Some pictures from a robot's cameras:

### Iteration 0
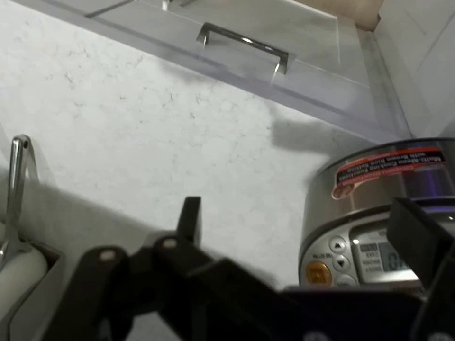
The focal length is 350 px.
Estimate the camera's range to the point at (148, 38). 18.5 inches

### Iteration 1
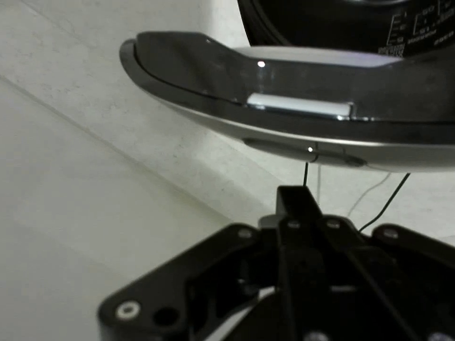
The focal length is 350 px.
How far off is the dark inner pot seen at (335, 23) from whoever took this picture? 14.9 inches
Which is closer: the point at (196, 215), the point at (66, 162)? The point at (66, 162)
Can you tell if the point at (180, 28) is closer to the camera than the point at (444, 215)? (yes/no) Yes
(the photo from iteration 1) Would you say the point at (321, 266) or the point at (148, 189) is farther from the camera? The point at (148, 189)
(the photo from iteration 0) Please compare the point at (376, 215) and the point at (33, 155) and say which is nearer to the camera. The point at (376, 215)
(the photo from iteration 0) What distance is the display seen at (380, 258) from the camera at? 11.1 inches
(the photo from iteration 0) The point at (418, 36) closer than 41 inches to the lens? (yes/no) Yes
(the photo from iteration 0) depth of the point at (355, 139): 16.1 inches
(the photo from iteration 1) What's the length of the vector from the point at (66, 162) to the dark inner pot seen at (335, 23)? 20.2 inches
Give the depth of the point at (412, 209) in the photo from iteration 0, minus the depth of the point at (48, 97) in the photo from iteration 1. -20.9 inches
